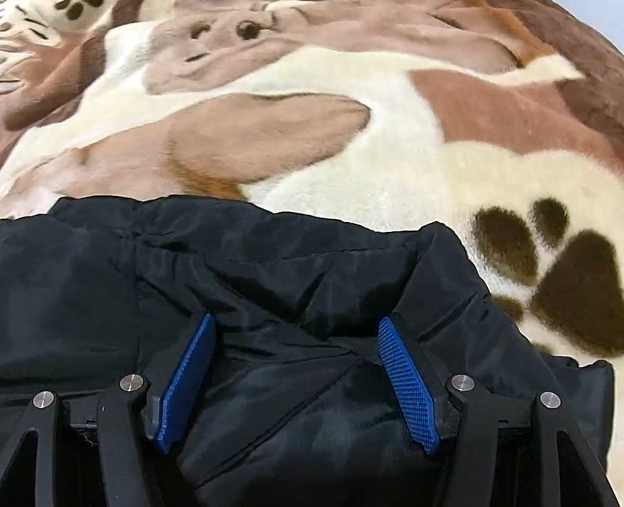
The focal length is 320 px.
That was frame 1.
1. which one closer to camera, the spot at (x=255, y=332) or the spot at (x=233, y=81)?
The spot at (x=255, y=332).
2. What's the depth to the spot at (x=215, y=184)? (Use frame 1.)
196 mm.
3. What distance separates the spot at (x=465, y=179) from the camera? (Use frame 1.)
173 mm.
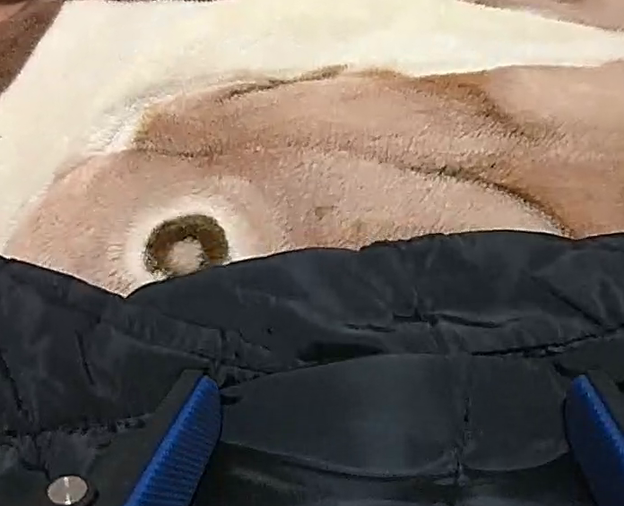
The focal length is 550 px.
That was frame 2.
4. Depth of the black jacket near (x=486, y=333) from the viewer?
136 mm.
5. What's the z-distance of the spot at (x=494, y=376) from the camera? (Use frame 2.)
128 mm.
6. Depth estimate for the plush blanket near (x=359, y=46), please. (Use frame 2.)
261 mm.
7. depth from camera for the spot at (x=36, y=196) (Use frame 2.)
212 mm.
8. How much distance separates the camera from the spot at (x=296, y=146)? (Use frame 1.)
203 mm.
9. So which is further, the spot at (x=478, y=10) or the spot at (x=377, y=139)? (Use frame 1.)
The spot at (x=478, y=10).
